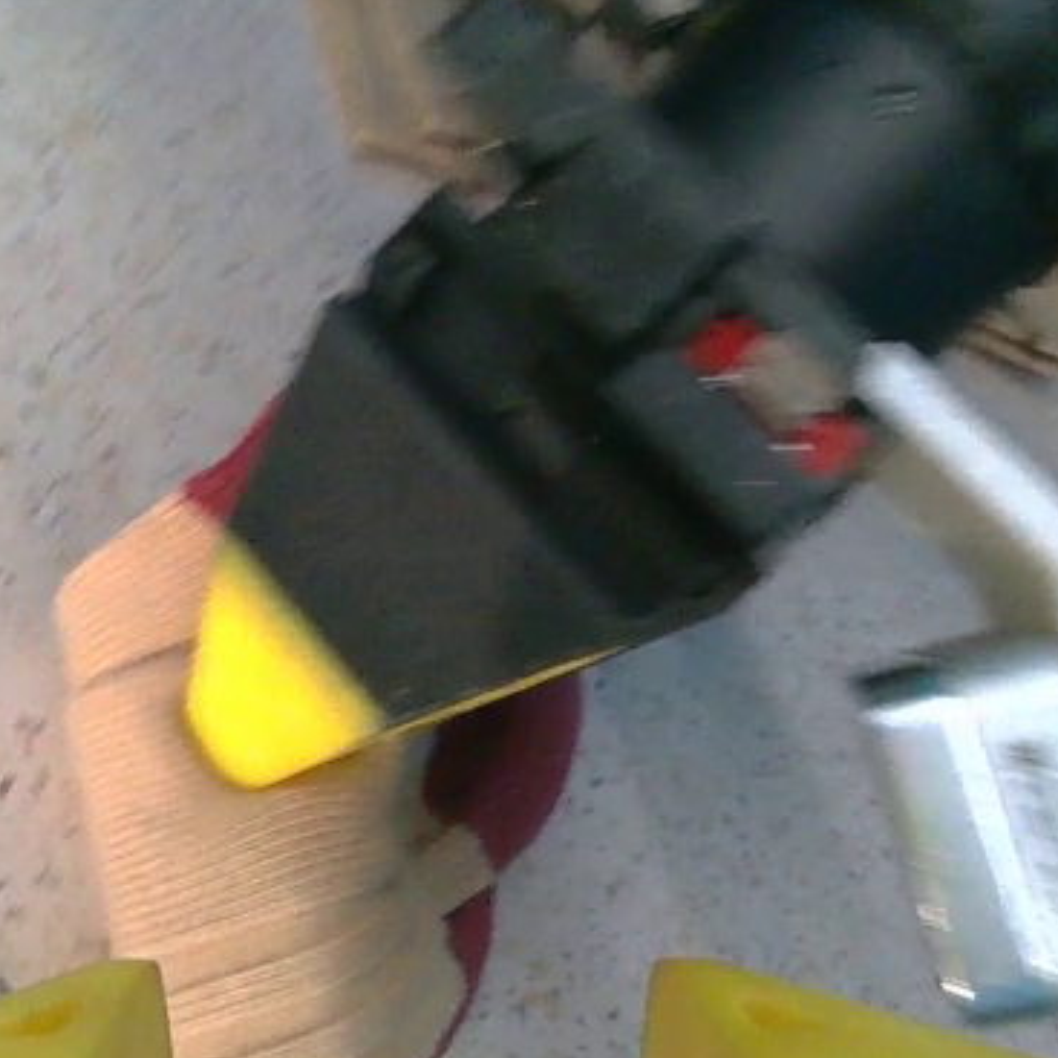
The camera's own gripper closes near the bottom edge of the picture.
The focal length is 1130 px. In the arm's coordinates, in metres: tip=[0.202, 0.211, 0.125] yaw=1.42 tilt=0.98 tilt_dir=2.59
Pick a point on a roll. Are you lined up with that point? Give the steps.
Roll: at (258, 964)
Where the gripper would land if it went straight down: (51, 1051)
Error right in the image ≈ 0.015 m
Error up in the image ≈ 0.010 m
Image right, in the arm's axes = (cos(yaw), sin(yaw)) = (cos(1.42), sin(1.42)) = (0.150, 0.989)
Image up, in the arm's axes = (-sin(yaw), cos(yaw)) = (-0.989, 0.150)
Move = error right * image right + error up * image up = 0.015 * (0.150, 0.989) + 0.010 * (-0.989, 0.150) = (-0.008, 0.016) m
Target = tip + move = (0.202, 0.211) + (-0.008, 0.016) = (0.194, 0.227) m
Length of the move = sqrt((-0.008)^2 + 0.016^2) = 0.018 m
Lined up (within 0.02 m)? 0.018 < 0.02, so yes
